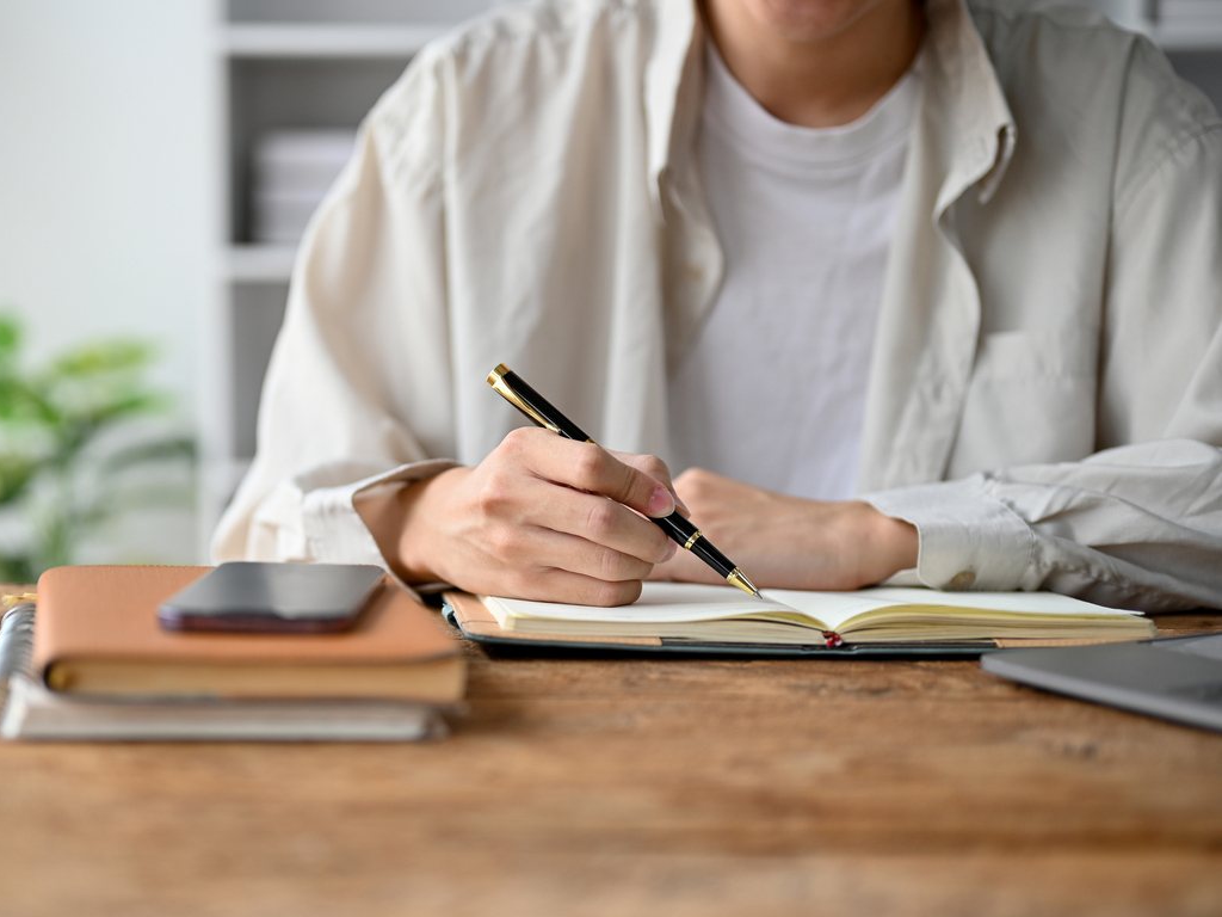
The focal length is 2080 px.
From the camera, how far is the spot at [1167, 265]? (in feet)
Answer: 4.1 ft
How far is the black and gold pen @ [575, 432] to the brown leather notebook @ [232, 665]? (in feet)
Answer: 0.9 ft
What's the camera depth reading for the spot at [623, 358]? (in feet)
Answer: 4.3 ft
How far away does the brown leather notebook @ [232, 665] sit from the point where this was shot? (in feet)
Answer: 2.4 ft
